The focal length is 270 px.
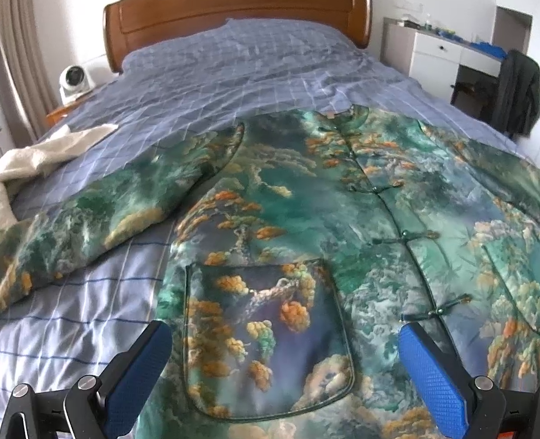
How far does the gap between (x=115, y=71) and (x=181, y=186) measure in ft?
6.07

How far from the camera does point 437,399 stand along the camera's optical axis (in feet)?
0.21

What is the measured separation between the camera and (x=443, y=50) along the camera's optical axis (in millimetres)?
1282

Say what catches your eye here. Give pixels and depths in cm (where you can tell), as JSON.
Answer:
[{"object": "headboard", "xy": [237, 9]}, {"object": "patch pocket", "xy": [268, 339], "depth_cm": 20.4}, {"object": "bed", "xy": [206, 85], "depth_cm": 84.8}, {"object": "jacket", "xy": [331, 236], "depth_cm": 28.4}]

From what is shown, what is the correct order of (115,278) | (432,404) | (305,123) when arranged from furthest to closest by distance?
(305,123), (115,278), (432,404)

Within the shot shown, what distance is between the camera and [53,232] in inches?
11.21

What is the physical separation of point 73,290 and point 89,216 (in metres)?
0.10

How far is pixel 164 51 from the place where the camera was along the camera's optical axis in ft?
4.20

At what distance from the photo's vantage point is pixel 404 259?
25.5cm

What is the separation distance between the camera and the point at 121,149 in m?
0.49

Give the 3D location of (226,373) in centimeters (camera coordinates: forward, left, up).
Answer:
(18.4, 3.5, -11.7)

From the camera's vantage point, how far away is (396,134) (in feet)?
1.54

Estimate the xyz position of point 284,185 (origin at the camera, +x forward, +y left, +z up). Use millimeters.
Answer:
(357, -18, 45)

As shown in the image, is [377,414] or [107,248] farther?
[107,248]

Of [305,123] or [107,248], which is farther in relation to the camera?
[305,123]

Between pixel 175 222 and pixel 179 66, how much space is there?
1.21 m

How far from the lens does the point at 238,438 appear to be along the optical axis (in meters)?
0.15

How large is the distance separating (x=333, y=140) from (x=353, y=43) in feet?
4.87
